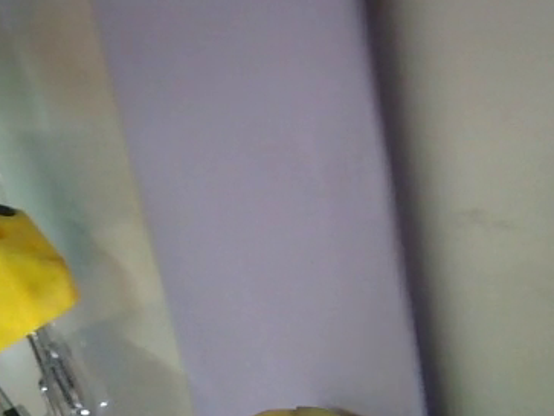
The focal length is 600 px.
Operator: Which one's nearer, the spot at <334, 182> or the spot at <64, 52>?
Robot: the spot at <334, 182>
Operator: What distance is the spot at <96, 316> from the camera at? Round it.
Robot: 0.23m
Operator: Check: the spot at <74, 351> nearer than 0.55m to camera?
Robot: yes
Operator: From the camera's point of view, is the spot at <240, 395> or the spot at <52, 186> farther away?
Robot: the spot at <52, 186>
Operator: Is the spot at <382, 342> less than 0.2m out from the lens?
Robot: yes
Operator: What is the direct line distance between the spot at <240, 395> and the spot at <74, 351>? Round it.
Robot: 0.16m
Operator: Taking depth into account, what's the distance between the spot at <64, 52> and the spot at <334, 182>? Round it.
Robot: 0.11m
